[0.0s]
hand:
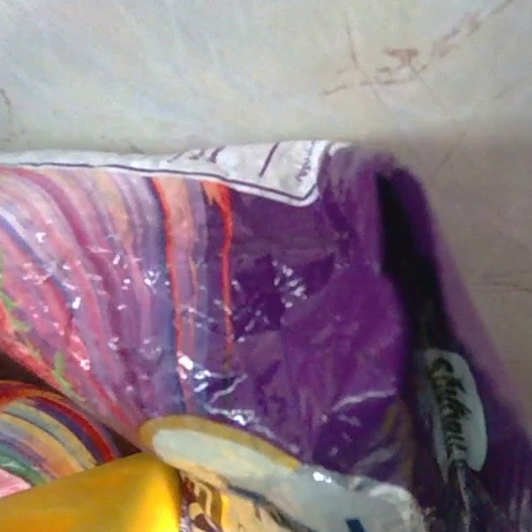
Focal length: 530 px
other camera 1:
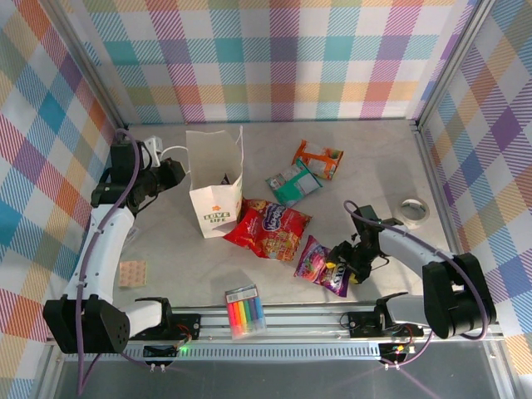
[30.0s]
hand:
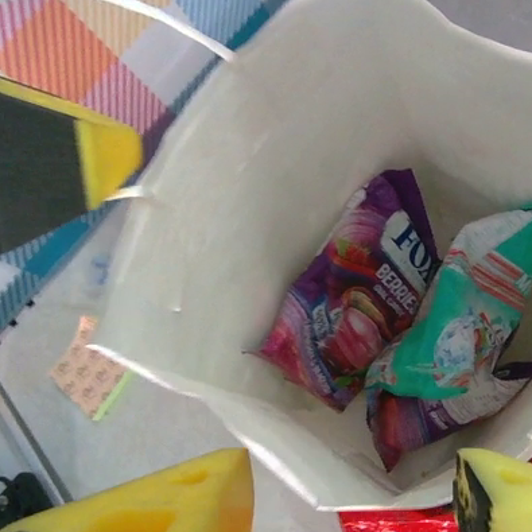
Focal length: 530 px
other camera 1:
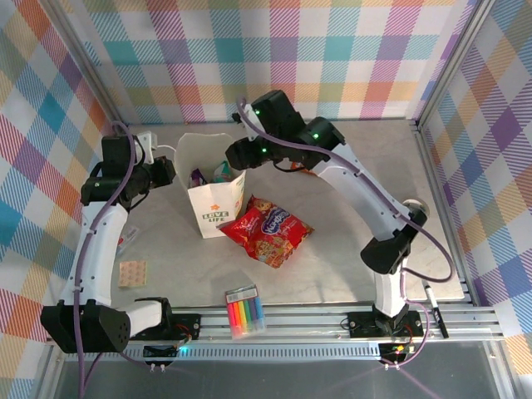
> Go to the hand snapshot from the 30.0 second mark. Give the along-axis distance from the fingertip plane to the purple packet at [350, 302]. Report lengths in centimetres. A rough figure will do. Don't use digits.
Twenty-five centimetres
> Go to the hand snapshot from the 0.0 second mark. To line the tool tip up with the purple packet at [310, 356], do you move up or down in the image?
Up
